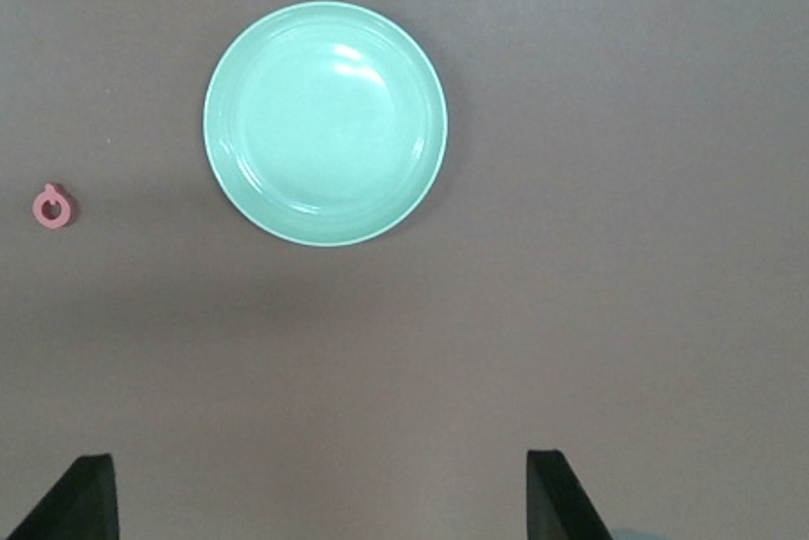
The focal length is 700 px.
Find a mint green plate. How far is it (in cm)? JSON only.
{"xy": [324, 108], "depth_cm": 58.5}
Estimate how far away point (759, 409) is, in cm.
63.0
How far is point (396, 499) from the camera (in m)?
0.654
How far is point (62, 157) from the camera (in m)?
0.598
